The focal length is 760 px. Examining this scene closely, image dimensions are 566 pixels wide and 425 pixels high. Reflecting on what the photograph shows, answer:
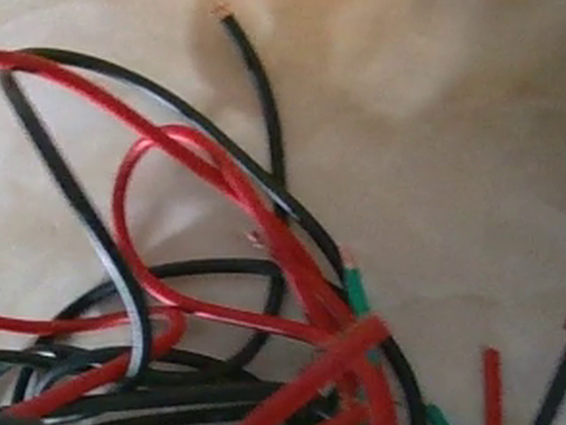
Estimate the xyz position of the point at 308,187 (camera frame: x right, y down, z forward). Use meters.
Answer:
(0.005, -0.005, 0.165)

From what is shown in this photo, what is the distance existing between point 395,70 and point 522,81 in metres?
0.025

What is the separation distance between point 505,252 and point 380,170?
30 millimetres

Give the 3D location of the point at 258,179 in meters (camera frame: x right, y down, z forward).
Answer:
(-0.005, -0.007, 0.162)

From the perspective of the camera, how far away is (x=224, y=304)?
0.167m

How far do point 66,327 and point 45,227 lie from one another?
0.082 ft

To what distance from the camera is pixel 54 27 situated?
178mm

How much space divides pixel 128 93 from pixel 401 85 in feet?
0.199

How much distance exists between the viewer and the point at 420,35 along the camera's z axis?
0.162 metres

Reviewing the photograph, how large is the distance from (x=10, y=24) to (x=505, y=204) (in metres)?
0.121

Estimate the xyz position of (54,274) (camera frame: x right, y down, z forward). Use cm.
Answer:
(-5.4, 1.5, 17.5)

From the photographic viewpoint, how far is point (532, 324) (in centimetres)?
15.5

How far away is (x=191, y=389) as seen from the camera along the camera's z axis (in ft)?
0.491

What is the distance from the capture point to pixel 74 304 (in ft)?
0.566

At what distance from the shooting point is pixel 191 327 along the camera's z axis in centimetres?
16.8

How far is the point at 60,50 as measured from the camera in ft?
0.573

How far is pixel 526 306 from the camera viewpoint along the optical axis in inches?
6.10
